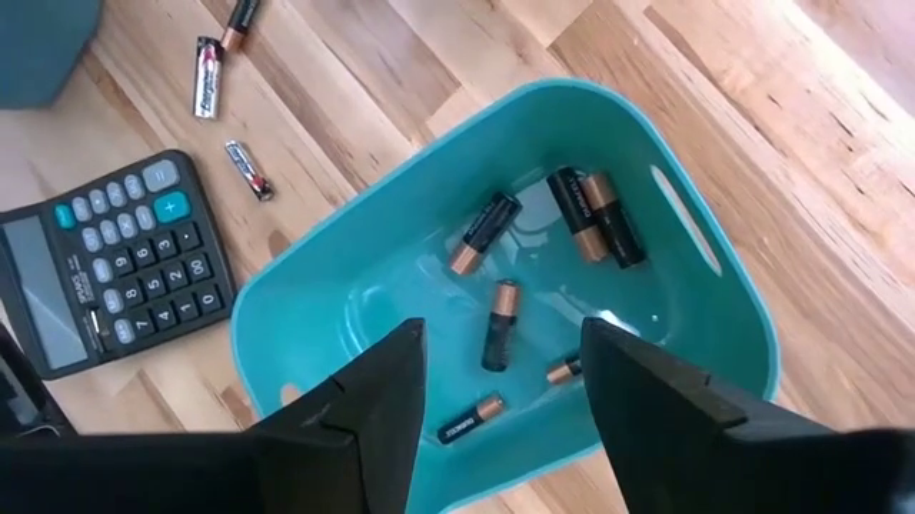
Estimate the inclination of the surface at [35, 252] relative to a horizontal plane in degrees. 20
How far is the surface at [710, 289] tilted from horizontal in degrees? 82
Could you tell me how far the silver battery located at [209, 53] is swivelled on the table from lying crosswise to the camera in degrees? 81
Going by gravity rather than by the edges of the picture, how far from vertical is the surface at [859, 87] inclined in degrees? 90
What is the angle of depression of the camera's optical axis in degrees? 72
